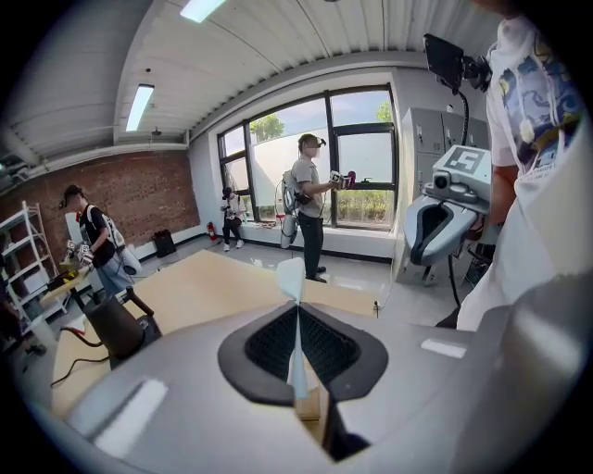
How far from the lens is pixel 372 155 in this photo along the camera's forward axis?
1.715 m

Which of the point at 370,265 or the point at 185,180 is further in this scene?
the point at 185,180

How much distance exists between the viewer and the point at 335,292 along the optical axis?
443mm

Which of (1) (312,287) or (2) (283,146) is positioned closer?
(1) (312,287)

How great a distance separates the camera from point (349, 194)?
6.775ft

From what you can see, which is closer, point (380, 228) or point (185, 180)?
point (380, 228)

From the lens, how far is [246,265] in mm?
648

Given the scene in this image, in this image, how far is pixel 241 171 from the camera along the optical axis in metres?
2.876

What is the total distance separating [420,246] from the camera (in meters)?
0.125

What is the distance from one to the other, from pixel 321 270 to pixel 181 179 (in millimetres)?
4098

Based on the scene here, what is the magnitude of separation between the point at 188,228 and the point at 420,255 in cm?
445.7

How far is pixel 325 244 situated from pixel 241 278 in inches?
71.54

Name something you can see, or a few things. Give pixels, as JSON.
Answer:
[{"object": "thin white sheet", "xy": [292, 277]}]

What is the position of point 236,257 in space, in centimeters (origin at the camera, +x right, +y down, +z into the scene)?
(-108.5, 41.2, 244.6)

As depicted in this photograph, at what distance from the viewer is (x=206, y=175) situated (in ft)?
9.712

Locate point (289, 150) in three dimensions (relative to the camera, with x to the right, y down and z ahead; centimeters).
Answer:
(-10.7, -151.0, 224.6)

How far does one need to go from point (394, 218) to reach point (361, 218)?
1.645 ft

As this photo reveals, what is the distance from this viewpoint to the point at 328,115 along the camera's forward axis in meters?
1.709
